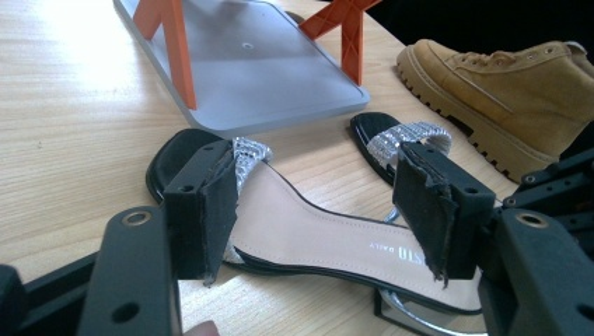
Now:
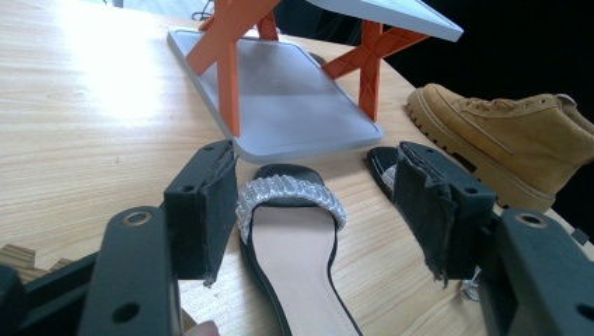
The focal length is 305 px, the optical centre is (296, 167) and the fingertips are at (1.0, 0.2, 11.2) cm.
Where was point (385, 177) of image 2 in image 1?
[371, 146]
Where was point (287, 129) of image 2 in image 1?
[257, 98]
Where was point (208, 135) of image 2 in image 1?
[159, 109]
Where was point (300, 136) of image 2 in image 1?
[272, 106]
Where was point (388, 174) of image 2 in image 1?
[374, 143]
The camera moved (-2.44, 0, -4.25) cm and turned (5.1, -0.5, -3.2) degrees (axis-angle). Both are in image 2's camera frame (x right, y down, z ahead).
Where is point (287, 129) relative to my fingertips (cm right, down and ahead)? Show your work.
Same point in image 1: (257, 98)
Lens distortion: small
With the camera's turn undone = (257, 98) rotated by (-5.1, 0.5, 3.2) degrees = (263, 124)
Disparity in x = 263 − 287 = -24 px
Pixels from centre = 263 − 296 = -33 px
Depth = (focal length × move right − pixels from centre × move ahead) / disparity = (305 × (-2.44) − (-33) × (-4.25)) / (-24) = (-744.2 − 140.25) / (-24) = -884.45 / (-24) = 36.9 cm
Right of the camera = (x − centre x) × depth / focal length = (287 − 296) × 36.9 / 305 = -1.1 cm
Down from the camera = (y − centre y) × depth / focal length = (129 − 167) × 36.9 / 305 = -4.6 cm
From the fingertips = (right, down, depth) − fingertips = (-1.1, -4.6, 36.9) − (1.0, 0.2, 11.2) = (-2.1, -4.8, 25.7) cm
Is that point where the fingertips would close? no
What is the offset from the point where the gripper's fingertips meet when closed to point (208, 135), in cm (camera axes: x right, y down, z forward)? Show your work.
Same point in image 1: (159, 109)
Lens distortion: small
With the camera's turn undone = (159, 109) rotated by (-5.1, 0.5, 3.2) degrees = (167, 130)
Disparity in x = 167 − 208 = -41 px
Pixels from centre = 167 − 296 = -129 px
Depth = (focal length × move right − pixels from centre × move ahead) / disparity = (305 × (-2.44) − (-129) × (-4.25)) / (-41) = (-744.2 − 548.25) / (-41) = -1292.45 / (-41) = 31.5 cm
Right of the camera = (x − centre x) × depth / focal length = (208 − 296) × 31.5 / 305 = -9.1 cm
Down from the camera = (y − centre y) × depth / focal length = (135 − 167) × 31.5 / 305 = -3.3 cm
From the fingertips = (right, down, depth) − fingertips = (-9.1, -3.3, 31.5) − (1.0, 0.2, 11.2) = (-10.1, -3.5, 20.3) cm
Is that point where the fingertips would close? no
